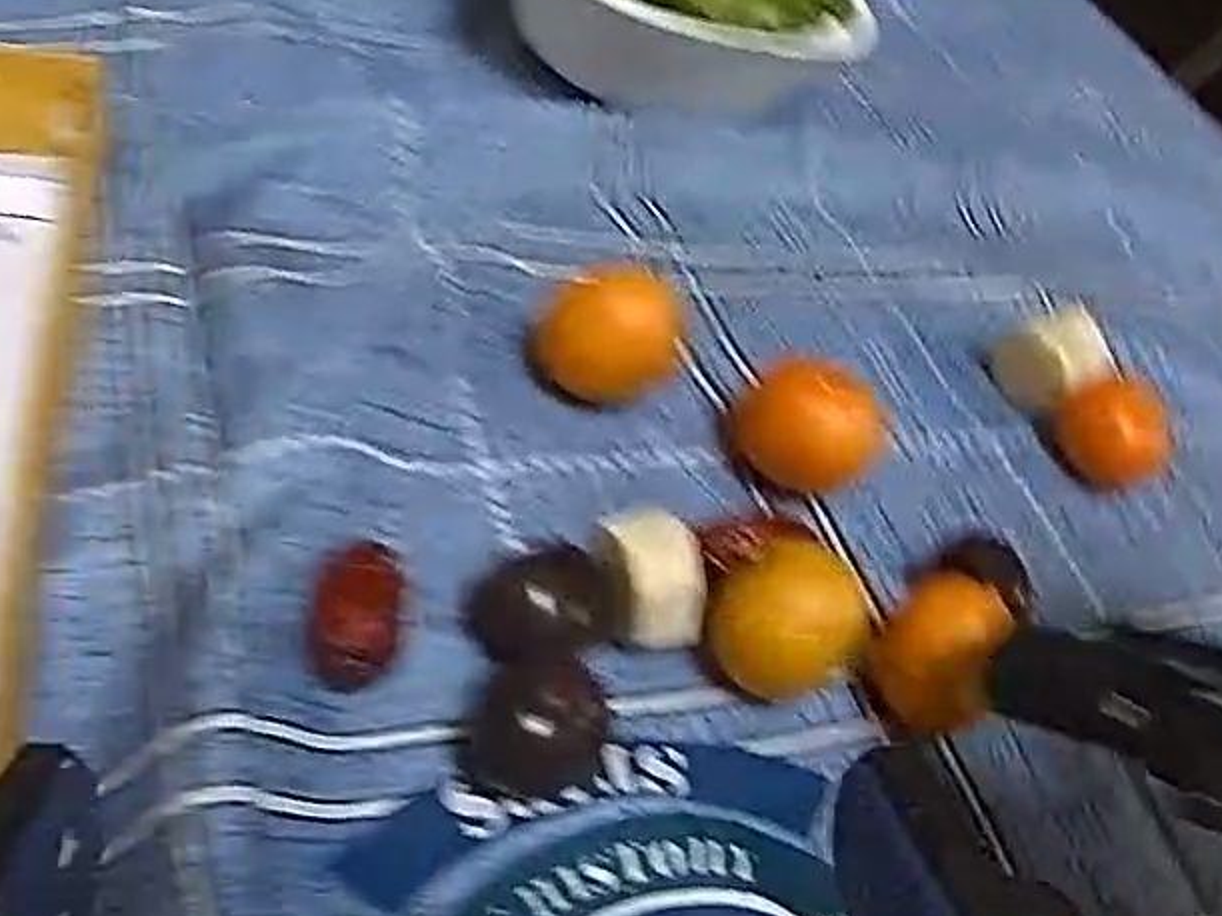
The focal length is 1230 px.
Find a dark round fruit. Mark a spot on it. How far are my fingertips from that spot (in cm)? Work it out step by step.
Where the fingertips would meet: at (467, 755), depth ~ 13.1 cm
Dark round fruit: at (547, 601), depth ~ 24.0 cm
Forward = object depth - fingertip depth = 24.0 - 13.1 = 10.9 cm
Right of the fingertips ~ 1.6 cm
Down from the fingertips ~ -0.2 cm
Total distance = sqrt(forward**2 + right**2 + down**2) = sqrt(10.9**2 + 1.6**2 + (-0.2)**2) = 11.0 cm
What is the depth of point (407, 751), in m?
0.229
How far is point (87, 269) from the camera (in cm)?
30.7
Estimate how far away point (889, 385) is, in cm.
34.6
